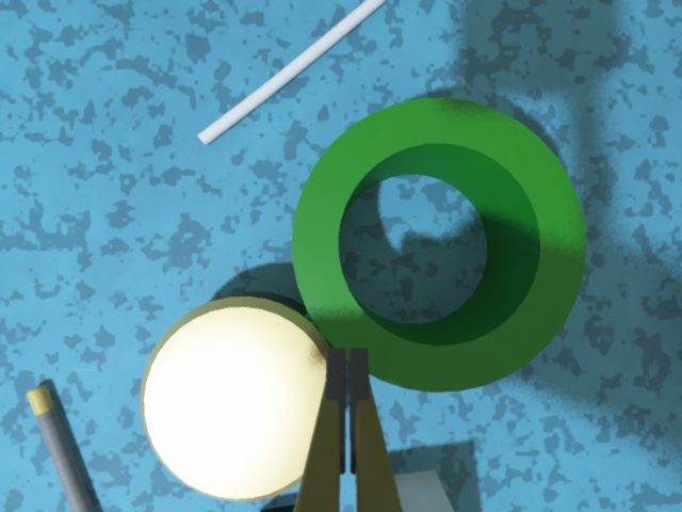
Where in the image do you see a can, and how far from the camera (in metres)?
(236, 396), 0.145 metres

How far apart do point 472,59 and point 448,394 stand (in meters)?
0.171

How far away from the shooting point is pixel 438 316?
0.181 metres

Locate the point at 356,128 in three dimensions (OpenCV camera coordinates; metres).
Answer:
(0.006, -0.048, 0.134)

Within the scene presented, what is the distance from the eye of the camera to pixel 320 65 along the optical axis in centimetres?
18.3

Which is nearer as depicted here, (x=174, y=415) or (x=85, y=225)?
(x=174, y=415)

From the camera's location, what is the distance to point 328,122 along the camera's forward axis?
183 millimetres

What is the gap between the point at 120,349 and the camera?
0.180 meters

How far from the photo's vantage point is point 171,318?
180 millimetres

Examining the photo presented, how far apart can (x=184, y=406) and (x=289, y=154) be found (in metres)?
0.125

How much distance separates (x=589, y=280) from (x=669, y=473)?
0.345ft

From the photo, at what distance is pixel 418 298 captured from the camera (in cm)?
18.1

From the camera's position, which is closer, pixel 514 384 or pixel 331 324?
pixel 331 324

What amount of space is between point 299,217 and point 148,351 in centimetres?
11.2

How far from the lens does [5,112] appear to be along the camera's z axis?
0.181 m

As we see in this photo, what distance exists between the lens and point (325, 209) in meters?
0.134

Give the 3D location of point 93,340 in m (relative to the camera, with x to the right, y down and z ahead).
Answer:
(-0.124, 0.043, 0.180)
